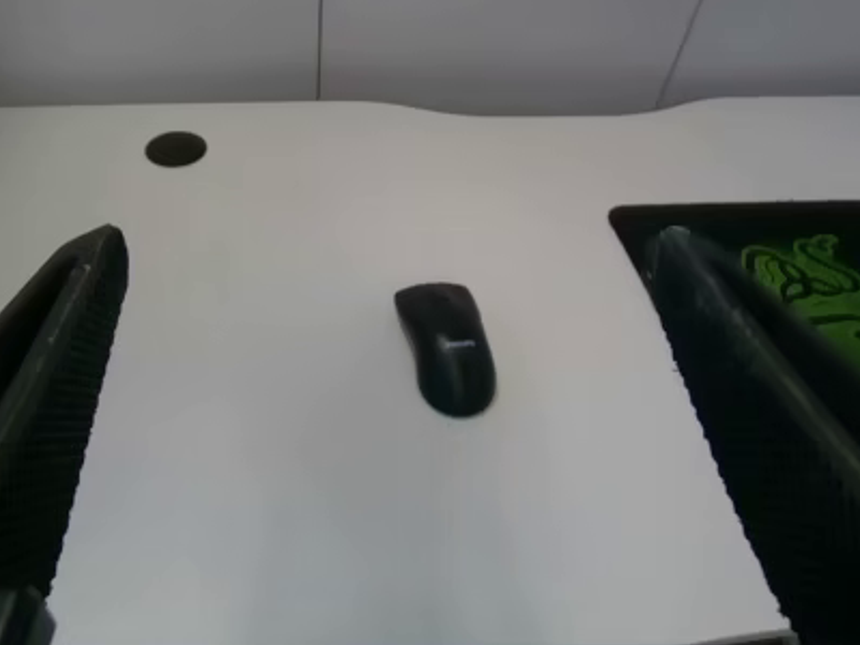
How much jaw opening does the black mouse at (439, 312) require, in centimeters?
It's about 4.9 centimeters across.
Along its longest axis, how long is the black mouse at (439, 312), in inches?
Roughly 4.0 inches at its longest.
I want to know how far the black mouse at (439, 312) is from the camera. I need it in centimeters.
Looks like 49.4 centimeters.
